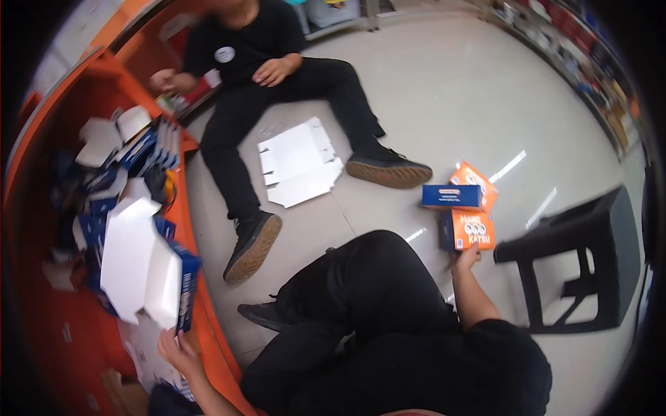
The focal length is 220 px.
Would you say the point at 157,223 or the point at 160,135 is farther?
the point at 160,135

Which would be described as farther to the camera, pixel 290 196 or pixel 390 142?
pixel 390 142

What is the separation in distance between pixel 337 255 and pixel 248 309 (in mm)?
369

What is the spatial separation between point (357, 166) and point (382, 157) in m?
0.090

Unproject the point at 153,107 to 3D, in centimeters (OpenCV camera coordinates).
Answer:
(-79.9, -47.8, 60.2)

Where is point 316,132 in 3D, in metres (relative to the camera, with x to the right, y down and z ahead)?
(-0.065, -0.337, 0.825)

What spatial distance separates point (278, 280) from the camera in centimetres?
66.0

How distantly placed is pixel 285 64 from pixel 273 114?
341 mm

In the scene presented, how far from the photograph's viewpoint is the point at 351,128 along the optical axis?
0.751 m

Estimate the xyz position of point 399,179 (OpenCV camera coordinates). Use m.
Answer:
(0.210, -0.115, 0.652)

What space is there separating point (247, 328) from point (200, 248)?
0.390 meters

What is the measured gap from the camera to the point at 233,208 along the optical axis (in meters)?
0.721

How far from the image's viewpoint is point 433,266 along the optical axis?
59.3cm

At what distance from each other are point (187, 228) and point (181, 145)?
44.5 centimetres

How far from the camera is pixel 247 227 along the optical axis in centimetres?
64.5

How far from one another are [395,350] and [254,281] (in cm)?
51.1

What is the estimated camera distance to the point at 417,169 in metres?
0.609

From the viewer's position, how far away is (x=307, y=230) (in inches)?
27.48

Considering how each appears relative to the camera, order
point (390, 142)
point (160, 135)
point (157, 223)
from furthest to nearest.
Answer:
point (390, 142) > point (160, 135) > point (157, 223)

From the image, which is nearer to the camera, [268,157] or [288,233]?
[288,233]

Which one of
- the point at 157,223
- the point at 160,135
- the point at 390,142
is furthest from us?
the point at 390,142

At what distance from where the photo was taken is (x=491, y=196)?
0.567 metres

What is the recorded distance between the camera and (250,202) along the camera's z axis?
29.57 inches
